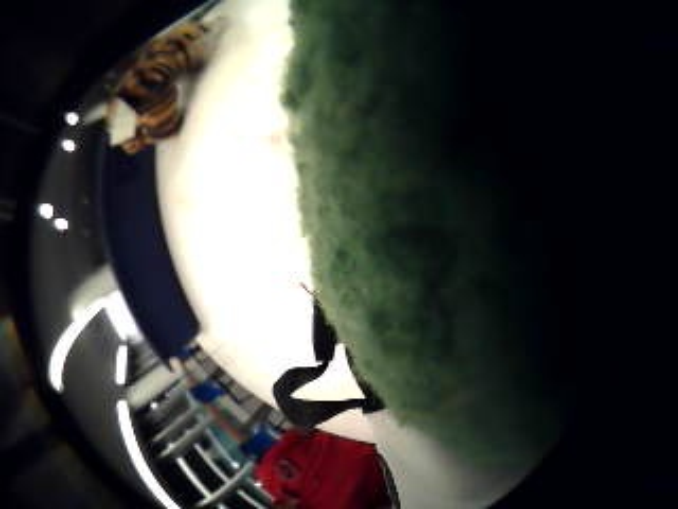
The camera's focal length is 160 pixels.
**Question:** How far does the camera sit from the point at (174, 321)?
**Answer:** around 8.3 inches

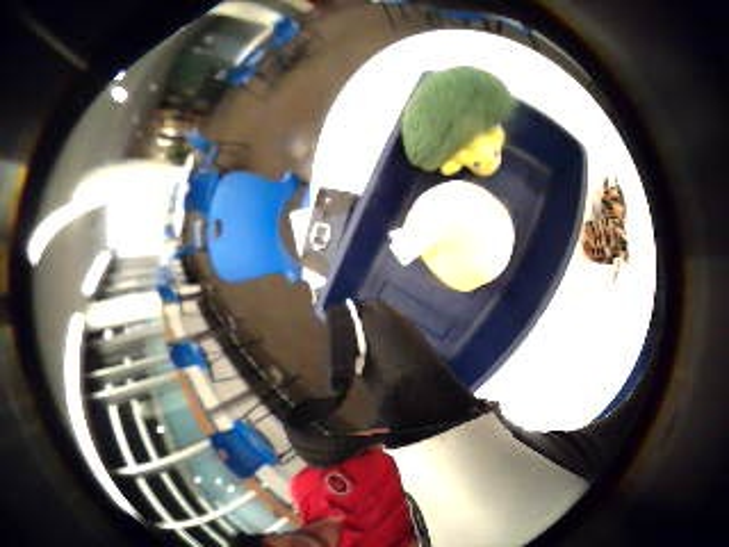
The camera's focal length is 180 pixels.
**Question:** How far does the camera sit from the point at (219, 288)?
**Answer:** around 85.3 inches

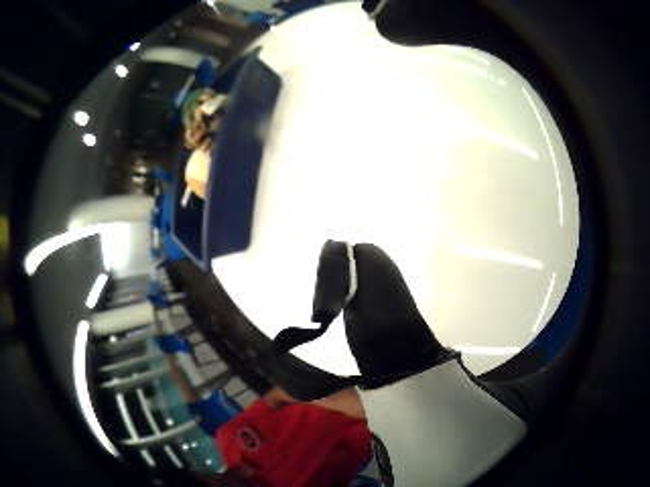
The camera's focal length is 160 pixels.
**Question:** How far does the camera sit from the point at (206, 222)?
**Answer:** around 8.6 inches

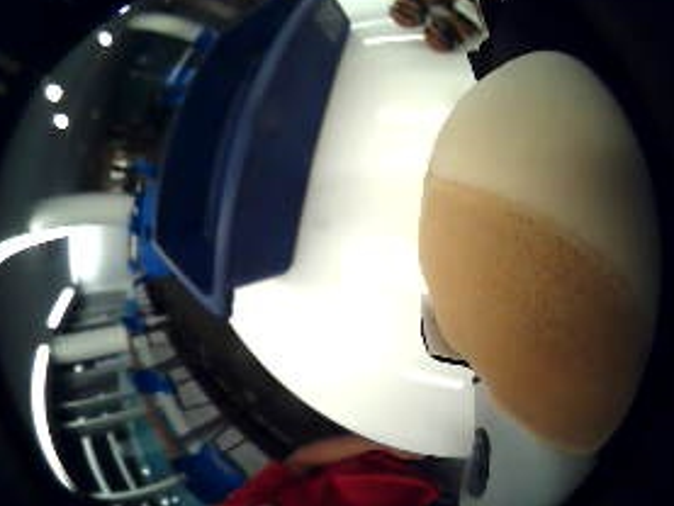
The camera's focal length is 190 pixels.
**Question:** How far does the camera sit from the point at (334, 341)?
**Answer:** around 7.8 inches

